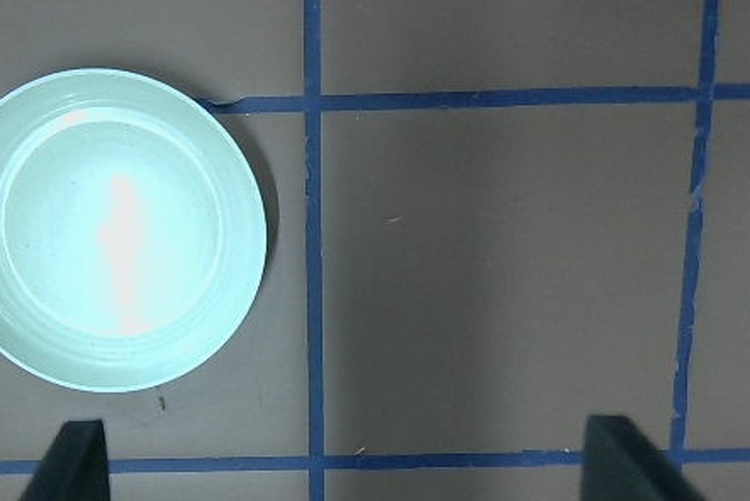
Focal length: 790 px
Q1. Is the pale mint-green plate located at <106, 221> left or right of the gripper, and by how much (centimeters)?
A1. Roughly 13.2 cm to the left.

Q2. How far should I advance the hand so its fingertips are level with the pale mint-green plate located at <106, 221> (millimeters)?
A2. That'd be 336 mm.

